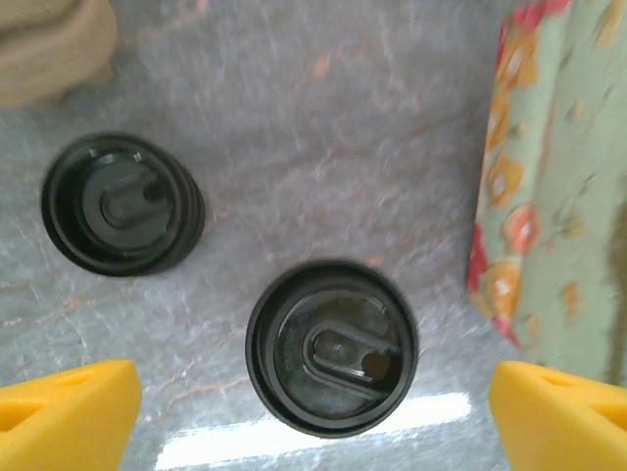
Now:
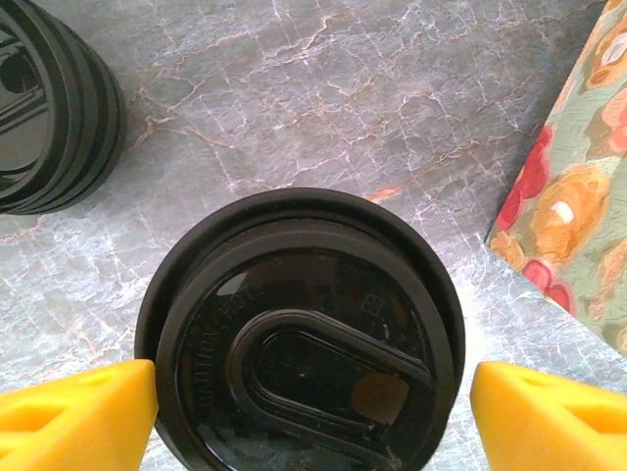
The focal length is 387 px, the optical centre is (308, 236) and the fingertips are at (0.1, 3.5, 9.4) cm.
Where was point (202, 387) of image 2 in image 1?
[288, 359]
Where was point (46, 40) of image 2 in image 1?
[180, 176]
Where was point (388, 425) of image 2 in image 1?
[381, 380]
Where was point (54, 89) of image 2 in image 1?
[182, 203]
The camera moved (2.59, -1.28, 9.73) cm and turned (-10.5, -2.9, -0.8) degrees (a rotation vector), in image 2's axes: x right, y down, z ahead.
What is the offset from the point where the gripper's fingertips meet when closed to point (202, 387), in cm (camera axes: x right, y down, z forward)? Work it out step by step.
In image 1: (288, 359)
Lens distortion: small
Without the rotation = (288, 359) rotated by (10.5, 2.9, 0.8) degrees = (307, 284)
Parallax in x = 307 − 202 = 105 px
Pixels from centre = 307 − 308 = -1 px
Depth = (focal length × move right − pixels from centre × move ahead) ÷ parallax = (387 × 2.59 − (-1) × 9.73) ÷ 105 = (1002.33 − (-9.73)) ÷ 105 = 1012.06 ÷ 105 = 9.6 cm
Right of the camera = (x − centre x) × depth ÷ focal length = (202 − 308) × 9.6 ÷ 387 = -2.6 cm
Down from the camera = (y − centre y) × depth ÷ focal length = (387 − 236) × 9.6 ÷ 387 = 3.7 cm
Offset = (right, down, depth) − fingertips = (-2.6, 3.7, 9.6) − (0.1, 3.5, 9.4) = (-2.7, 0.2, 0.2) cm
Would the fingertips close on that exact spot? maybe
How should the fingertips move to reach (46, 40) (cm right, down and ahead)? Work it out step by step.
In image 1: (180, 176)
Lens distortion: small
Without the rotation = (180, 176) rotated by (10.5, 2.9, 0.8) degrees = (197, 100)
Parallax in x = 197 − 46 = 151 px
Pixels from centre = 197 − 308 = -111 px
Depth = (focal length × move right − pixels from centre × move ahead) ÷ parallax = (387 × 2.59 − (-111) × 9.73) ÷ 151 = (1002.33 − (-1080.03)) ÷ 151 = 2082.36 ÷ 151 = 13.8 cm
Right of the camera ≈ -9.5 cm
Down from the camera ≈ -7.1 cm
Offset = (right, down, depth) − fingertips = (-9.5, -7.1, 13.8) − (0.1, 3.5, 9.4) = (-9.6, -10.6, 4.4) cm
Would the fingertips close on that exact spot? no
